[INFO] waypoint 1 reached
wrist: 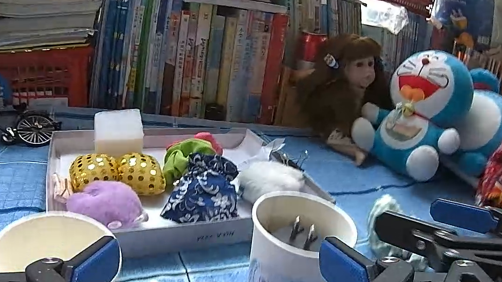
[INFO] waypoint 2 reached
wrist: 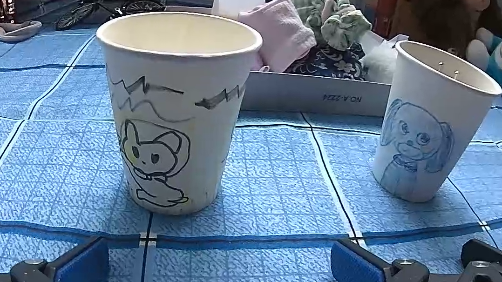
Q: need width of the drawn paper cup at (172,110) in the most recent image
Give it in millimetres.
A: 60 mm
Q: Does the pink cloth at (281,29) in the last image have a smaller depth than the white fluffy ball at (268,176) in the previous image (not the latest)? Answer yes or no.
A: yes
